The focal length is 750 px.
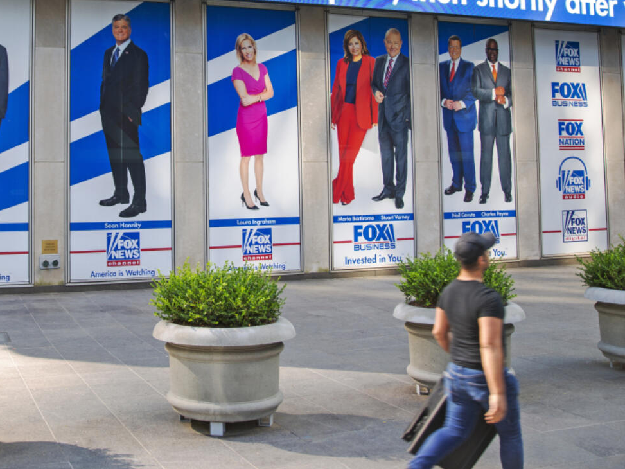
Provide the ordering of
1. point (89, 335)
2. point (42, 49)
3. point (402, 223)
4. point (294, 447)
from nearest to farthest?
point (294, 447) → point (89, 335) → point (42, 49) → point (402, 223)

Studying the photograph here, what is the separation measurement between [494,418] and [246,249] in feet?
42.7

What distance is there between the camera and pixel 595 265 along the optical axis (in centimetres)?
818

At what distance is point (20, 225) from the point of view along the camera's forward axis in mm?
15255

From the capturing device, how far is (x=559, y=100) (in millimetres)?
19891

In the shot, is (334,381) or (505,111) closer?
(334,381)

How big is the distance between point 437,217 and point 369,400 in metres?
11.9

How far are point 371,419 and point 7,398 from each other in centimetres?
348

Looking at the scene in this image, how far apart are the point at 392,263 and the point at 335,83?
4508 millimetres

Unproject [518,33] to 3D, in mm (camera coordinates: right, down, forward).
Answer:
(5316, -5206, 19552)

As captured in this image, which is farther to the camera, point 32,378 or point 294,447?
point 32,378

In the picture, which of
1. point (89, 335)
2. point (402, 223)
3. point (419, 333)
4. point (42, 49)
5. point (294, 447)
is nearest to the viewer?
point (294, 447)

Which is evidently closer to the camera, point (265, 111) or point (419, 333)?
point (419, 333)

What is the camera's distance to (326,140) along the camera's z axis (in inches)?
692

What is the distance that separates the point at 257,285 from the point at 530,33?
15764mm

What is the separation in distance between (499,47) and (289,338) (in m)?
15.5

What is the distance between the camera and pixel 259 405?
5922mm

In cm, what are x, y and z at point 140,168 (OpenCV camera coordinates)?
(-368, -141, 1615)

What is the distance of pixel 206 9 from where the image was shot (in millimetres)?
16713

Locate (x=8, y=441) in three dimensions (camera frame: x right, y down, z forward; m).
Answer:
(-2.35, 1.60, 5.82)

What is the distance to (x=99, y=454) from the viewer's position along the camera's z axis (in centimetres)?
553

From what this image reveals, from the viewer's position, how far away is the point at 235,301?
19.4 ft

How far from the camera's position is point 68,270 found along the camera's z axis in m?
15.6
